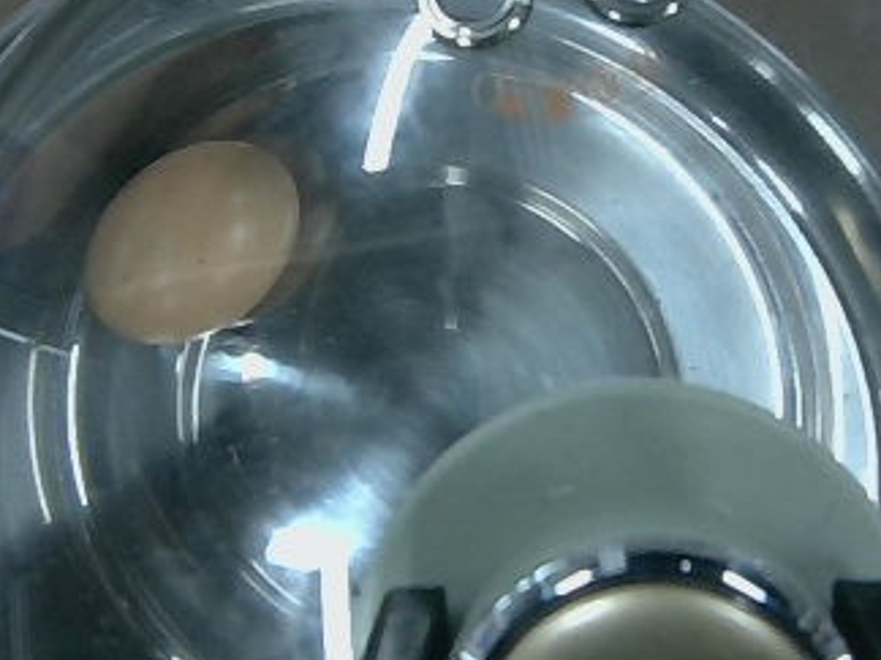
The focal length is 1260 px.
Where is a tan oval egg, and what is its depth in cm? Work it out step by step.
Position in the image: (194, 240)
Endpoints: (110, 327), (275, 162)
Size in pixels = √((275 - 110)² + (327 - 162)²) = 233 px
True size ≈ 4.3 cm
Depth = focal length · true size / size in pixels = 1260 · 4.3 / 233 = 23.3 cm
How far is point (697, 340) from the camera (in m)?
0.275
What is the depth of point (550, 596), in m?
0.131
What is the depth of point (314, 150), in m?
0.244
